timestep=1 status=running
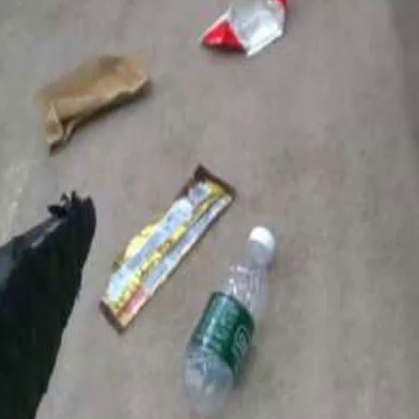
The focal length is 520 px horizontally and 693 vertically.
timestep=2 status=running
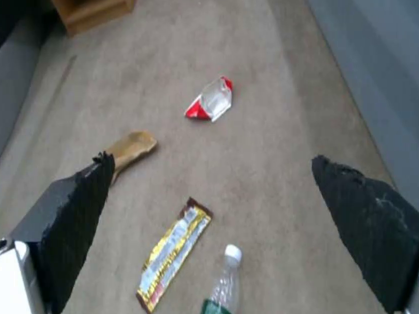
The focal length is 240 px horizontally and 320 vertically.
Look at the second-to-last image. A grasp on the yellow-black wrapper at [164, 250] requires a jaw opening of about 7 centimetres.
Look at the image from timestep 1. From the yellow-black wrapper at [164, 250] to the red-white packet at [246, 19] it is 36 centimetres.
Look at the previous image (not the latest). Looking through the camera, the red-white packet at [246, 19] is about 88 centimetres away.
